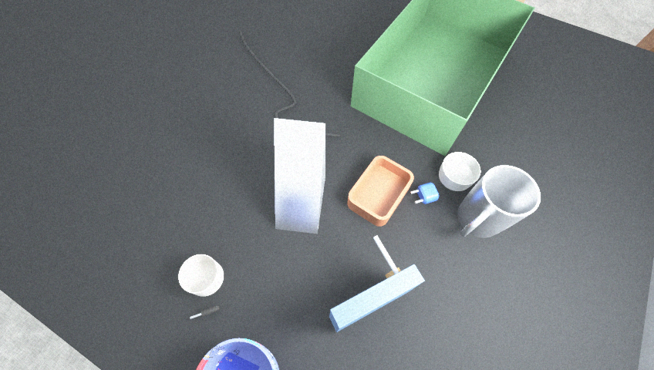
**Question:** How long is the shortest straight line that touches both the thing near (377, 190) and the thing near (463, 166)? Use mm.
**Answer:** 55 millimeters.

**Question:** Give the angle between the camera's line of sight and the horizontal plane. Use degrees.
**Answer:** 64°.

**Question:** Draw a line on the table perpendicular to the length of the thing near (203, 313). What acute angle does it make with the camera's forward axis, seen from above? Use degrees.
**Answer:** 20°.

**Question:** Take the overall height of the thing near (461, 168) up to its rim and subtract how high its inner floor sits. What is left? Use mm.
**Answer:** 26 millimeters.

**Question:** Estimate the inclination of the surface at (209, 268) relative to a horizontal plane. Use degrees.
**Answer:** 0°.

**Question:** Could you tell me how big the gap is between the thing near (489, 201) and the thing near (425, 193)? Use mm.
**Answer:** 38 millimeters.

